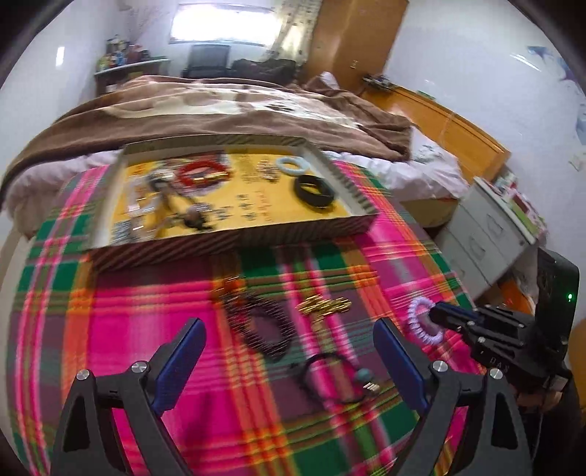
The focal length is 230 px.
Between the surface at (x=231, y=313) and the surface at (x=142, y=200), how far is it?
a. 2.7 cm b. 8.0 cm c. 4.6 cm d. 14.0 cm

d.

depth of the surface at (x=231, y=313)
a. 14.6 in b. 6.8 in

b.

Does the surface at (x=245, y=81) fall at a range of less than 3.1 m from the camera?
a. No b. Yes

b.

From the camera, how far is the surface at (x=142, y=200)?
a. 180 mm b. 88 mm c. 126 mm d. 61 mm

a.

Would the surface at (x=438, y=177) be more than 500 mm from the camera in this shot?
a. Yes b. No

a.

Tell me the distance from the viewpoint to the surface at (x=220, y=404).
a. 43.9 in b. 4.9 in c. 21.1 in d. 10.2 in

b.

